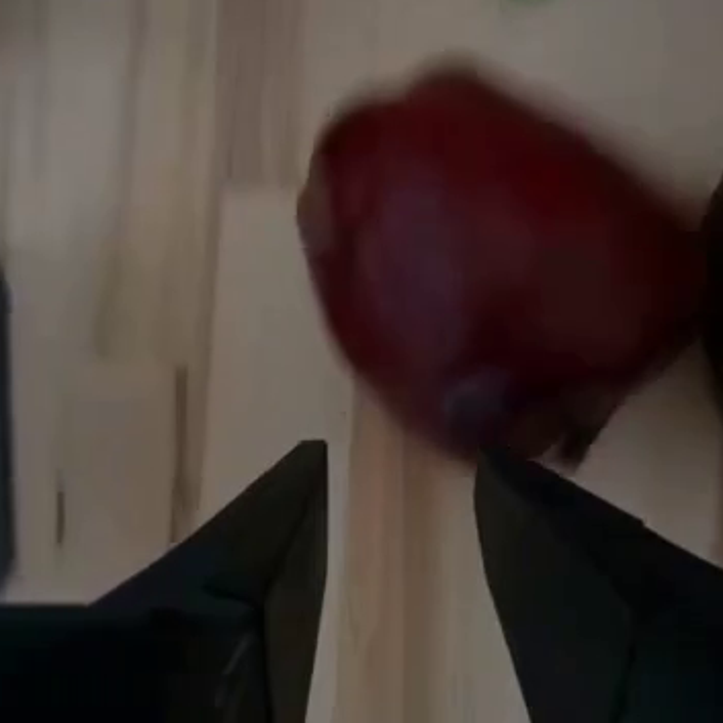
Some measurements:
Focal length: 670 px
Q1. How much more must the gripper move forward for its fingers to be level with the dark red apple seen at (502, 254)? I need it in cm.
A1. 2.5 centimeters

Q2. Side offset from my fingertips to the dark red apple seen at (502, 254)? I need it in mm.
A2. Right 18 millimeters

